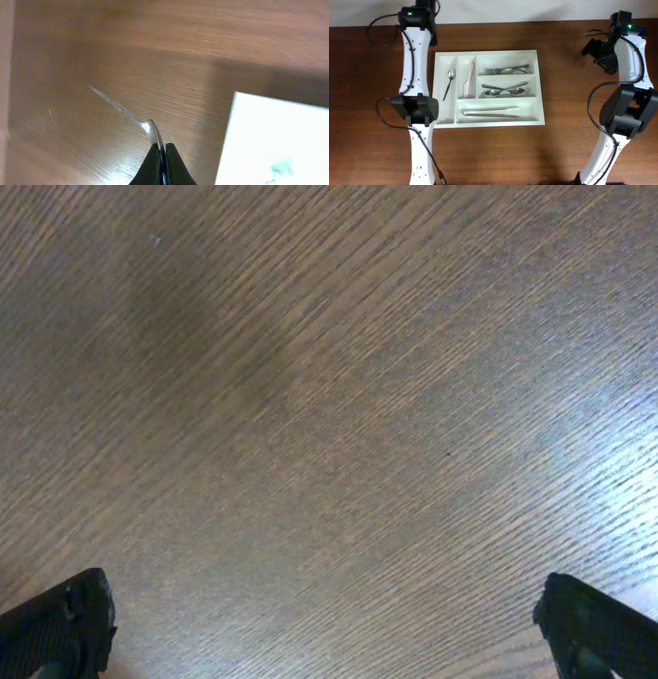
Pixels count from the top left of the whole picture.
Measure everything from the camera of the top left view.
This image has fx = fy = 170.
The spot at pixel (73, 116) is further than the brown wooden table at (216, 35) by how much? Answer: 4.6 in.
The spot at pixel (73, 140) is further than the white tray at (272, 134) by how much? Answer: 5.8 in.
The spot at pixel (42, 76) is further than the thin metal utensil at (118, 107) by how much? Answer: 3.7 in.
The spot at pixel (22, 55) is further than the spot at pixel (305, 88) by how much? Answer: 9.0 in.
